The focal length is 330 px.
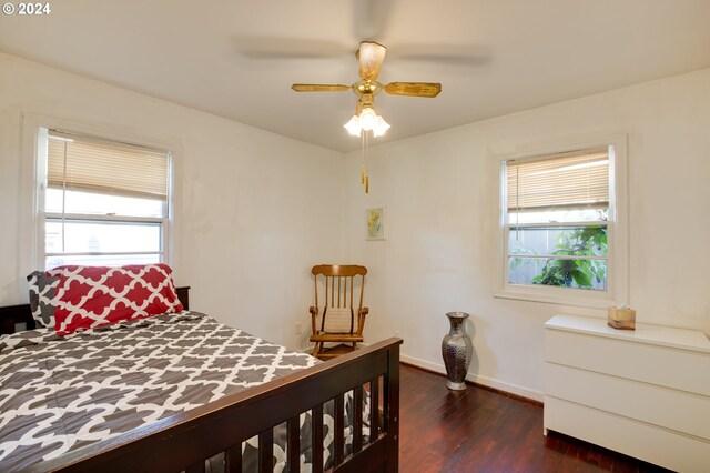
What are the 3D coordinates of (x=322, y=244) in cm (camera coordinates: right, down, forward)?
(-40, 10, 407)

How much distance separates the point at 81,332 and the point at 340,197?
292 cm

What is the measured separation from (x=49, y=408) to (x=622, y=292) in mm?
3285

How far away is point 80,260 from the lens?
2.39m

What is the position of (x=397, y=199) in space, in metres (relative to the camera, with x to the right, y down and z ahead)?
(0.48, -0.42, 3.75)

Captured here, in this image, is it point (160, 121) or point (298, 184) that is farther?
point (298, 184)

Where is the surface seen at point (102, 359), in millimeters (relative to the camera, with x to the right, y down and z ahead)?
(-1229, 597, 1627)

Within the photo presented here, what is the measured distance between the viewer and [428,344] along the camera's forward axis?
3.45 metres

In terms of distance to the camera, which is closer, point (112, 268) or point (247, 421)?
point (247, 421)

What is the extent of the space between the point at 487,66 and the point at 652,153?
1359 millimetres

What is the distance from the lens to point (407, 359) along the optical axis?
361 cm

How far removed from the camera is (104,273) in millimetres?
2186

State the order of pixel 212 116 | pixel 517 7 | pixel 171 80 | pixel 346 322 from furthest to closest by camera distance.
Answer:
pixel 346 322
pixel 212 116
pixel 171 80
pixel 517 7

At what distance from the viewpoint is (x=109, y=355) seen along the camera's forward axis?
1.67 m

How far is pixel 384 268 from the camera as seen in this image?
12.7ft

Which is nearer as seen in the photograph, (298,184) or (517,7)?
(517,7)

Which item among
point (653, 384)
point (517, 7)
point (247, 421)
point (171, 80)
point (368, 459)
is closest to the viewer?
point (247, 421)

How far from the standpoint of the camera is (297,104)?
110 inches

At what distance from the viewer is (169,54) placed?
6.80ft

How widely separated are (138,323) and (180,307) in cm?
34

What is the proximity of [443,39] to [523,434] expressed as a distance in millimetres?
2617

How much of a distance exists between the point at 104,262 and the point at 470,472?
2871mm

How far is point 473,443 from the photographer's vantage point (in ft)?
7.29
